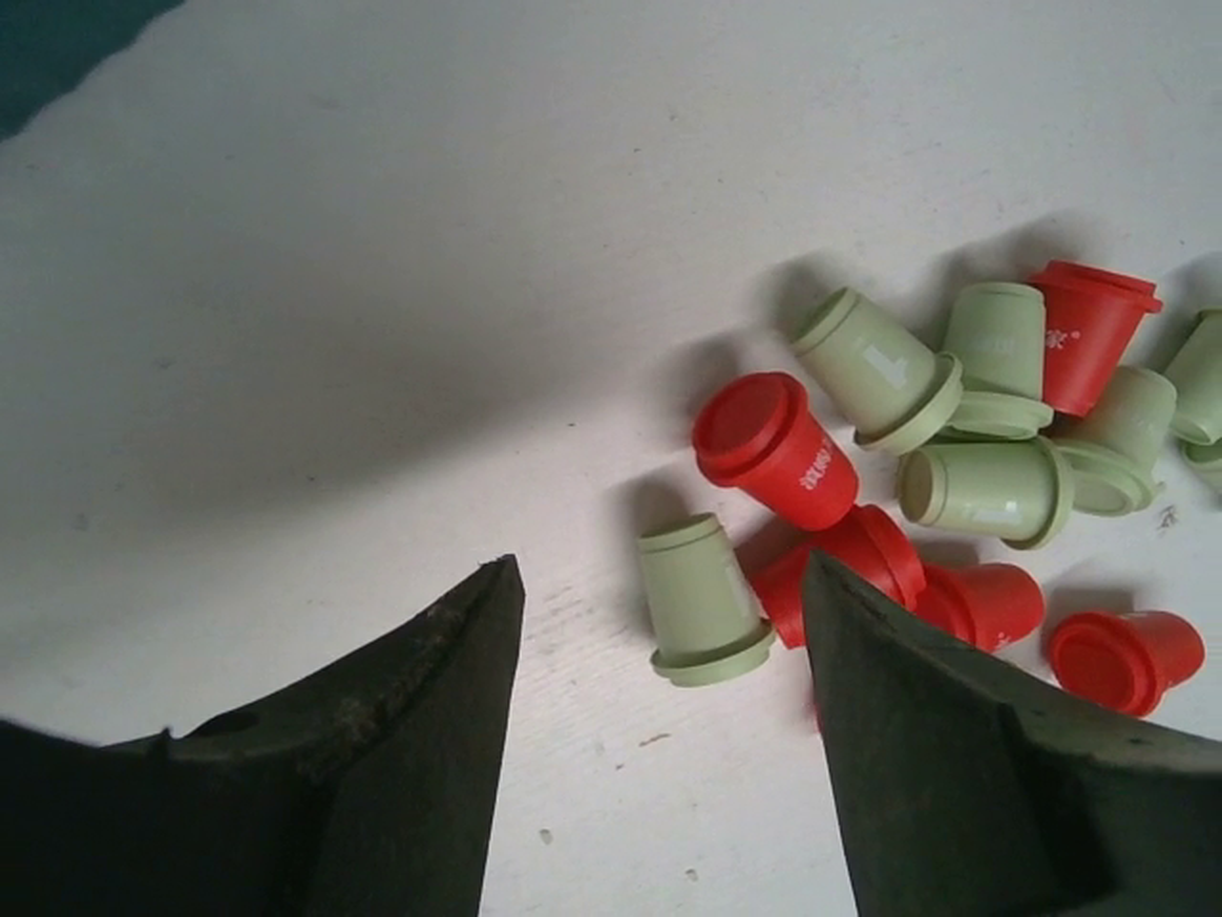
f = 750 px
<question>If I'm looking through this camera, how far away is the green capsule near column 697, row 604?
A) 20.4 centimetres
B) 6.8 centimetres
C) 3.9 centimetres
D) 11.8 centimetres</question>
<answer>A)</answer>
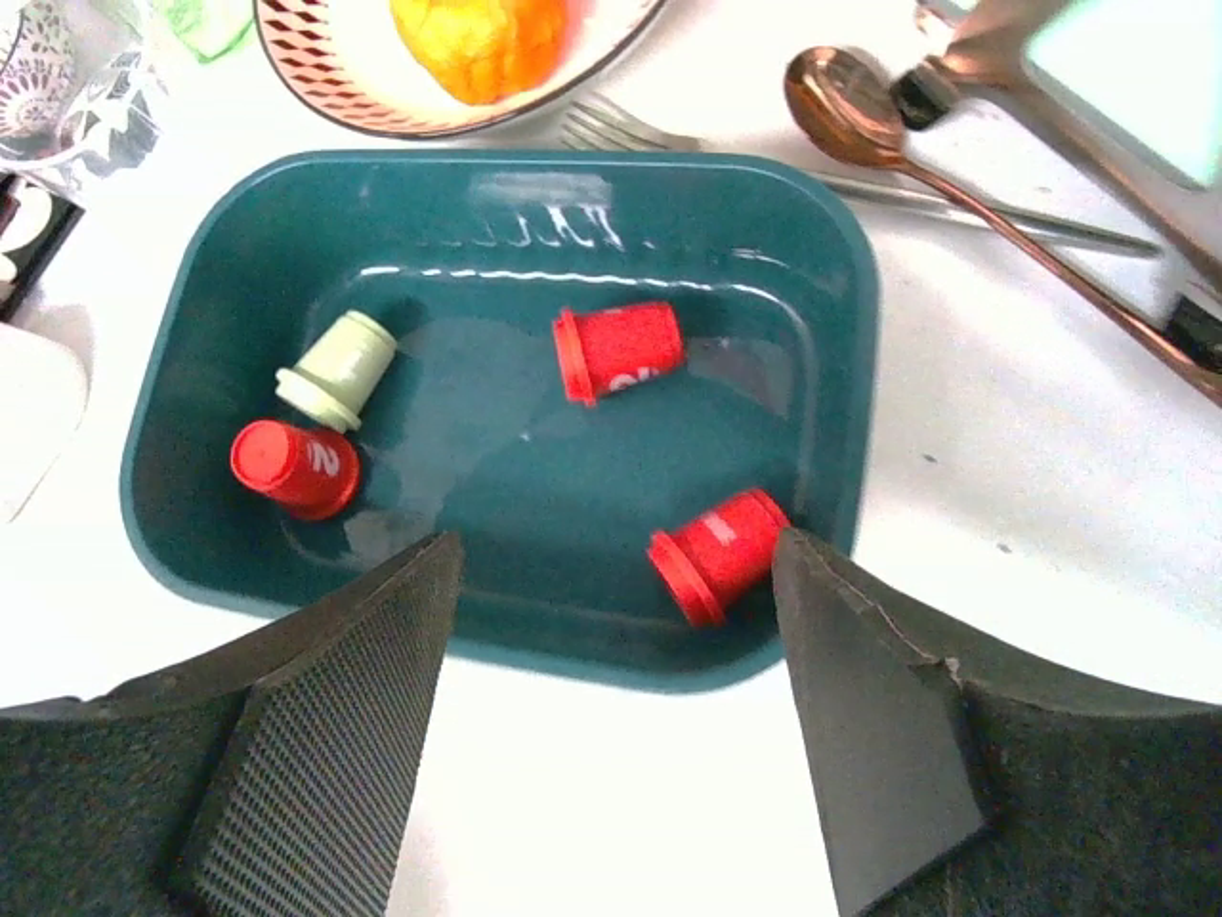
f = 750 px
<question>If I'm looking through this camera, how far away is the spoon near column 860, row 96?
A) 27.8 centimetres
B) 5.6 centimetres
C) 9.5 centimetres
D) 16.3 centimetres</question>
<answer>A)</answer>
